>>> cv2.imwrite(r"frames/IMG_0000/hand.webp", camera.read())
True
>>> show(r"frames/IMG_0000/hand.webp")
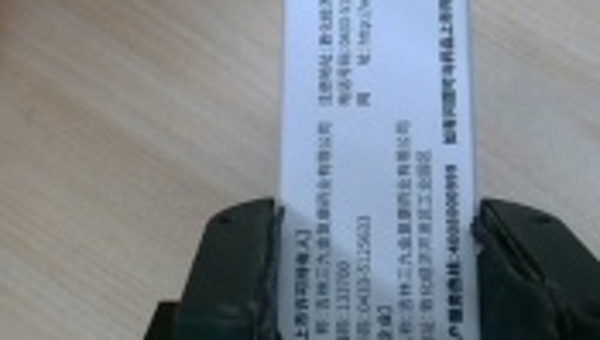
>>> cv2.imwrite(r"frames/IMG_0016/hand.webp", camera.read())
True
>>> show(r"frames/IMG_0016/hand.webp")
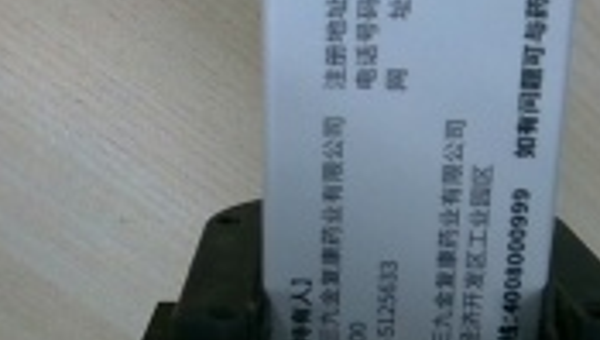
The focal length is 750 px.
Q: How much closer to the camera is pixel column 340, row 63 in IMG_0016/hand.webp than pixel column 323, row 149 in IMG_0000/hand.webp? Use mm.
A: 23 millimeters
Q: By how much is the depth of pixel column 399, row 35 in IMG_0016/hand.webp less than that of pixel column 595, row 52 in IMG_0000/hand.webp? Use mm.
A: 142 millimeters
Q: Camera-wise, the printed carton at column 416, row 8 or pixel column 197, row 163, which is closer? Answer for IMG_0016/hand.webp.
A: The printed carton at column 416, row 8
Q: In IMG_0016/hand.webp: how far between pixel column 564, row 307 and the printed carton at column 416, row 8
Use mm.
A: Approx. 33 millimeters
